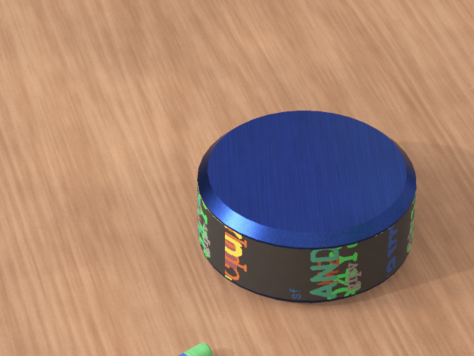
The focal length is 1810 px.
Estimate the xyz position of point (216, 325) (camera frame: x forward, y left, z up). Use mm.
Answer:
(682, 8, -55)

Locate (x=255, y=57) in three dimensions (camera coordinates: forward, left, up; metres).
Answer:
(0.822, -0.009, 0.055)

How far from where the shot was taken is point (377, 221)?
0.677m

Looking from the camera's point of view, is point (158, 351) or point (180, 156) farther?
point (180, 156)

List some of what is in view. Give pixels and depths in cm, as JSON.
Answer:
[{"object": "can", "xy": [306, 206], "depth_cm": 68.2}]

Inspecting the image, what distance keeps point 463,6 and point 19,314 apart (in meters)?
0.287

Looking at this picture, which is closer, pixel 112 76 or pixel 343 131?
pixel 343 131

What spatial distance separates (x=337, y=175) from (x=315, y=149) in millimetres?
18

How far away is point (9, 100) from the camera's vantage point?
0.796 m

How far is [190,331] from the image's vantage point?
67.9cm

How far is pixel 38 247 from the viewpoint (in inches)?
28.24

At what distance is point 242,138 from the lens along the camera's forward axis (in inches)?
28.17

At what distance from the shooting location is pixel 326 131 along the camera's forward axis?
0.719 meters

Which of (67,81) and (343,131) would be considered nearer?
(343,131)

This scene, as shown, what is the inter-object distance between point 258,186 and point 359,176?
0.129ft

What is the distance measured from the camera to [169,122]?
30.82 inches

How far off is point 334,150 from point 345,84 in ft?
0.332

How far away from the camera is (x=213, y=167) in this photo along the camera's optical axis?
70.1 cm
